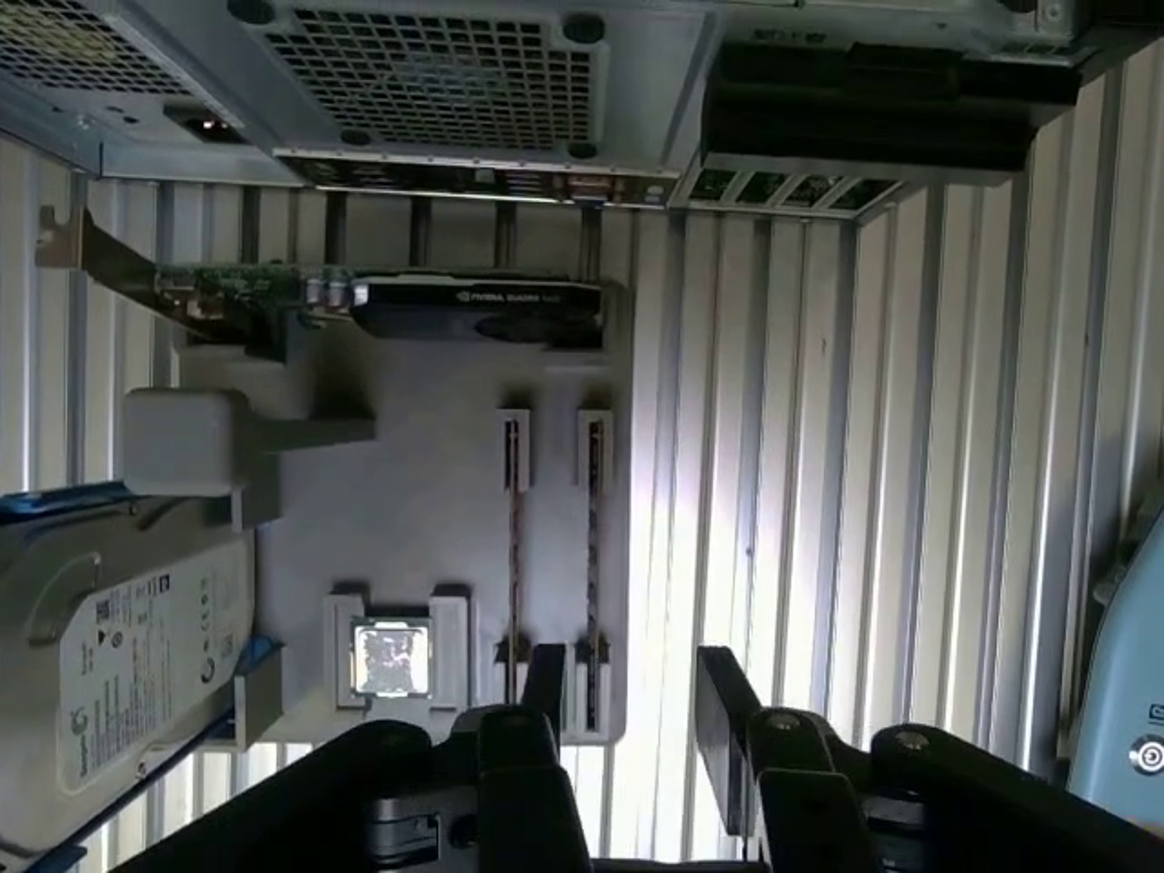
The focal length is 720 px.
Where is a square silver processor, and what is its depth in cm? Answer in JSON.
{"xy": [390, 646], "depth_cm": 32.2}
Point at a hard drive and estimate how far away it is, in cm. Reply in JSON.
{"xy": [128, 599], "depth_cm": 24.0}
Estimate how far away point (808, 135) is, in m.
0.193
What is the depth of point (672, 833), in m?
0.348
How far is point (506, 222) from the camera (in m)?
0.328
